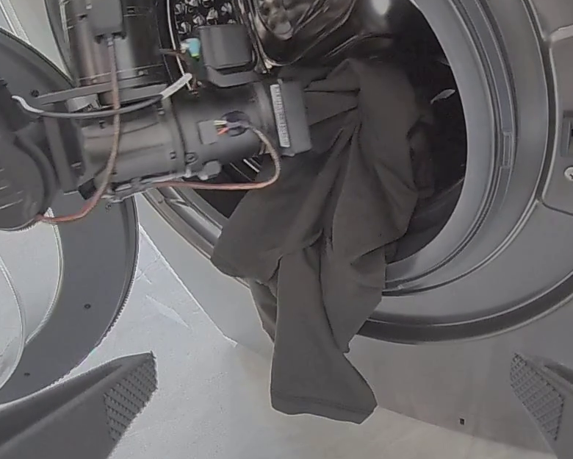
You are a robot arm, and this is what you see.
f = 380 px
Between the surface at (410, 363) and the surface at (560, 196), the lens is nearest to the surface at (560, 196).
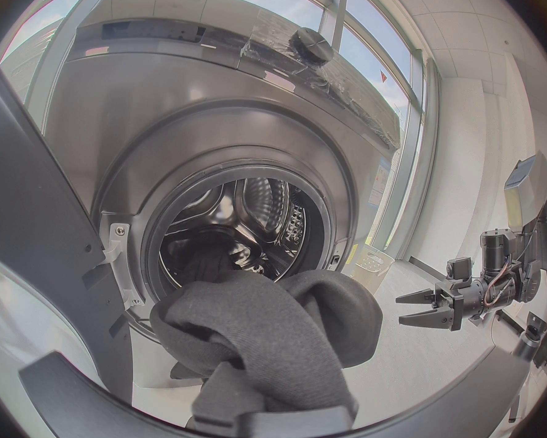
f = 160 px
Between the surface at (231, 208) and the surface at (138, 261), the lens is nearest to the surface at (138, 261).
